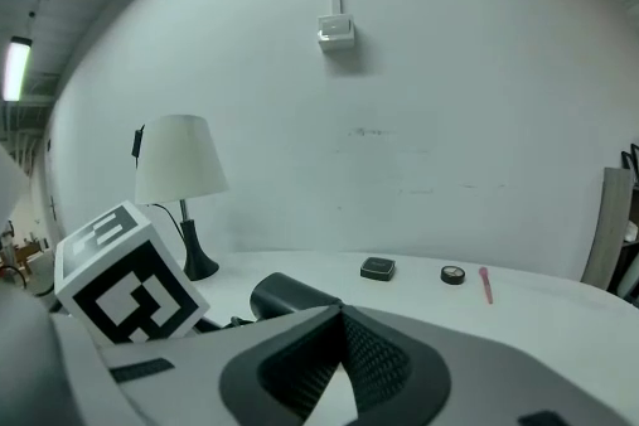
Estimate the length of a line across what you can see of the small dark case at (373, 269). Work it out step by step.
Actual span ≈ 7.0 cm
Edges: (361, 269), (395, 269)
Apparent span = 395 - 361 = 34 px
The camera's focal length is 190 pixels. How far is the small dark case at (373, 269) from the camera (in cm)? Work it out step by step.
Distance = focal length · actual span / apparent span = 190 · 7.0 / 34 = 39.1 cm
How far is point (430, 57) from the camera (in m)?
0.373
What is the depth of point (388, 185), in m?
0.454
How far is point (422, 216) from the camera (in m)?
0.458
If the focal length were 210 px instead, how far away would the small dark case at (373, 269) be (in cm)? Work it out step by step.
Distance = focal length · actual span / apparent span = 210 · 7.0 / 34 = 43.2 cm
